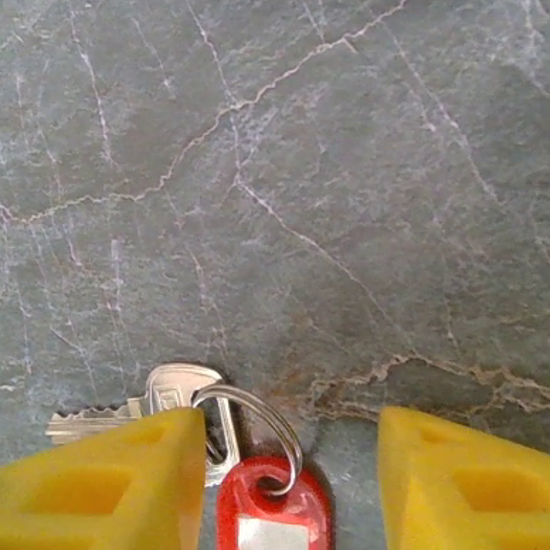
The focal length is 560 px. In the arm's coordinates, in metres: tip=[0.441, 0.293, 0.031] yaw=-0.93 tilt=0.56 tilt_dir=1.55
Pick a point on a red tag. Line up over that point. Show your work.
Red tag: pixel (267, 533)
Spot straight below the gripper: (310, 415)
Offset right in the picture ≈ -0.009 m
Offset up in the picture ≈ -0.025 m
Picture right, in the arm's axes = (cos(yaw), sin(yaw)) = (cos(-0.93), sin(-0.93)) = (0.598, -0.802)
Picture up, in the arm's axes = (-sin(yaw), cos(yaw)) = (0.802, 0.598)
Move = offset right × picture right + offset up × picture up = -0.009 × (0.598, -0.802) + (-0.025) × (0.802, 0.598) = (-0.025, -0.008) m
Goal = tip + move = (0.441, 0.293) + (-0.025, -0.008) = (0.416, 0.285) m
Length of the move = √((-0.025)² + (-0.008)²) = 0.026 m
Lined up before moving (within 0.02 m)? 0.026 ≥ 0.02, so no
